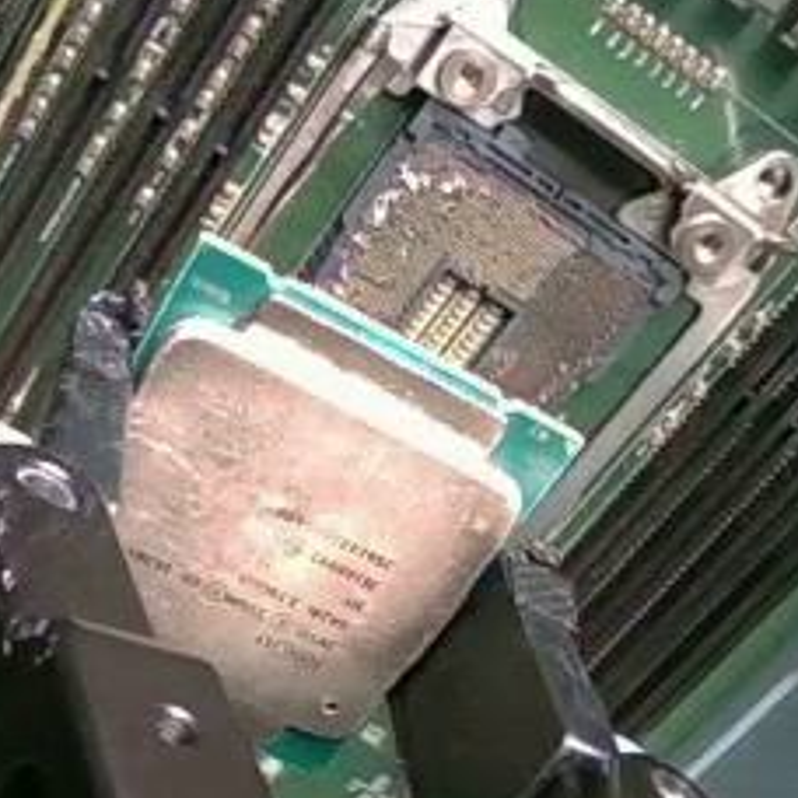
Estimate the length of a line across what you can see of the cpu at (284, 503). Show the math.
Physical span ≈ 4.0 cm
Opposite edges: (131, 419), (459, 600)
Span in the image = √((459 - 131)² + (600 - 419)²) = 375 px
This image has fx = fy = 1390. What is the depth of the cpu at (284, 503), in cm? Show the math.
Depth = focal length · physical span / span in the image = 1390 · 4.0 / 375 = 14.8 cm
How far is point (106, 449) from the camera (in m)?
0.13
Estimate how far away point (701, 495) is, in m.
0.24
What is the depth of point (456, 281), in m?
0.22
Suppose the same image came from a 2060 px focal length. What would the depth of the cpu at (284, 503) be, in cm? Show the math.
Depth = focal length · physical span / span in the image = 2060 · 4.0 / 375 = 22.0 cm
